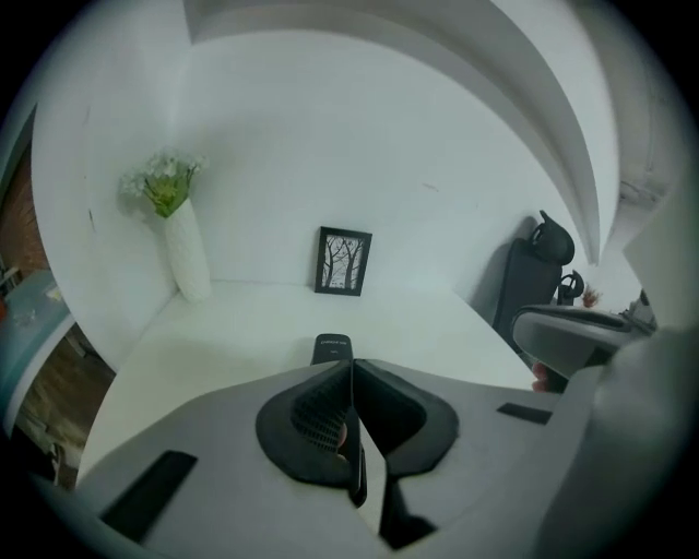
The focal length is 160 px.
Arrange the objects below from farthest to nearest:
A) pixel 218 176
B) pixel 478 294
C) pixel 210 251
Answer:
pixel 478 294, pixel 210 251, pixel 218 176

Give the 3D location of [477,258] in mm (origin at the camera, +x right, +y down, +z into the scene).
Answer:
(433, -69, 477)

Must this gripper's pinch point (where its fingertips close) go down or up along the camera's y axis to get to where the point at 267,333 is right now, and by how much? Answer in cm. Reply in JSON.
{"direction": "down", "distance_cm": 4.4}

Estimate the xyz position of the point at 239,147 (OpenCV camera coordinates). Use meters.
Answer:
(-0.205, -0.242, 0.222)

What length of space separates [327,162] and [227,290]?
34.6 cm

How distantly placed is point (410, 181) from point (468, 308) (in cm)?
39.8

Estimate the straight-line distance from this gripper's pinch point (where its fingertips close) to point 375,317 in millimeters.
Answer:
250

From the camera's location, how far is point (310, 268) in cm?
37.7

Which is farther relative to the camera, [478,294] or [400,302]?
[478,294]

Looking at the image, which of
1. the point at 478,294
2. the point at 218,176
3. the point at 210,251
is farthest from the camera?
the point at 478,294

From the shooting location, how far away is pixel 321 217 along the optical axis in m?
0.327

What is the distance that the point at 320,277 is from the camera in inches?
14.84

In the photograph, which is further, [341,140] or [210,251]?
[210,251]

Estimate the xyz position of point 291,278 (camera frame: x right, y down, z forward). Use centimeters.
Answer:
(-14.2, 0.1, 38.1)

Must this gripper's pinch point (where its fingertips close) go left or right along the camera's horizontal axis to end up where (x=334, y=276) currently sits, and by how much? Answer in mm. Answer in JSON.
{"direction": "left", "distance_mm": 45}

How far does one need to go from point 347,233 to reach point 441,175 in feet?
0.881

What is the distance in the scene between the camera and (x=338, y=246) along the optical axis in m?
0.355

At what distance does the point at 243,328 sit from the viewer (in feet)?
0.849

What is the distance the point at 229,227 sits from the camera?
29.1 cm

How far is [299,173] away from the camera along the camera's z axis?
27.4cm

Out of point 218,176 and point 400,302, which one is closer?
point 218,176

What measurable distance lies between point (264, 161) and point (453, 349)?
0.531 metres

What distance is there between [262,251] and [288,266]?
0.222 feet

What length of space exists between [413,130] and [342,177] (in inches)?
7.41

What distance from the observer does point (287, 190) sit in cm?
28.5

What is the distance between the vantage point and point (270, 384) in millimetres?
67

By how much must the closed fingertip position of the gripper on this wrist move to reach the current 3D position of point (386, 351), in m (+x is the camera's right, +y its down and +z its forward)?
(0.056, 0.078, 0.169)
